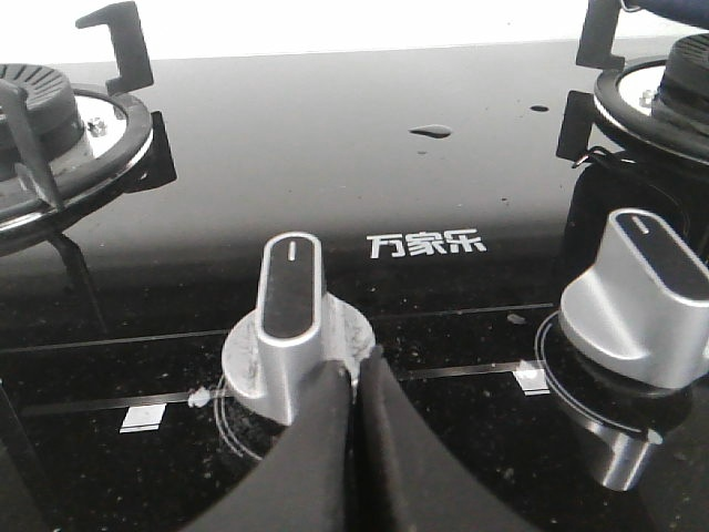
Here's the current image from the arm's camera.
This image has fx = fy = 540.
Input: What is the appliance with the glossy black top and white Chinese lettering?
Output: It is a gas stove.
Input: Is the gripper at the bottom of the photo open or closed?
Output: It looks closed.
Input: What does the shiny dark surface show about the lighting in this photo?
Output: The light is bright enough to make clear reflections on the dark surface.
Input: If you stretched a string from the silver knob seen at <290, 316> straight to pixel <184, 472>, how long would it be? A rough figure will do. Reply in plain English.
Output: The distance of the silver knob seen at <290, 316> from pixel <184, 472> is about 5 centimeters.
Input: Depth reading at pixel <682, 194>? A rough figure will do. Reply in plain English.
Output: Pixel <682, 194> has a depth from the camera of 25 centimeters.
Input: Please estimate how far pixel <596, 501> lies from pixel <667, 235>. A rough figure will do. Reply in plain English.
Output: The 3D distance between pixel <596, 501> and pixel <667, 235> comes to 7 centimeters.
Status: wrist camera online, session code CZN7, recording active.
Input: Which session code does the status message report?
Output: The session code is CZN7.
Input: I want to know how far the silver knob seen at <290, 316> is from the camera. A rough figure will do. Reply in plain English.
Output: Judging by eye, the silver knob seen at <290, 316> is 13 centimeters from the camera.
